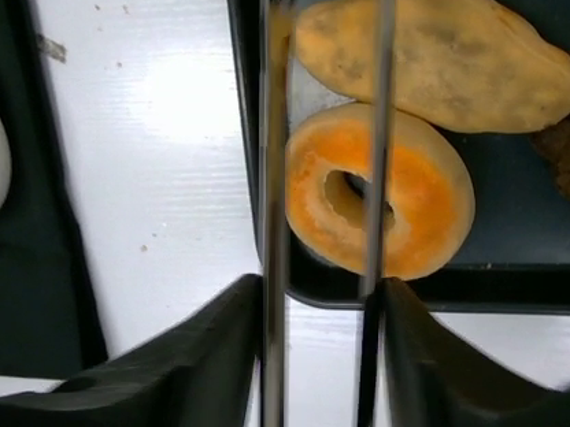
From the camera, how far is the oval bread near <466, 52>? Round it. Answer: 22 cm.
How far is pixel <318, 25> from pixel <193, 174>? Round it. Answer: 12 cm.
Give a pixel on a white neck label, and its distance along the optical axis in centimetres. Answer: I don't see the white neck label anywhere in the frame.
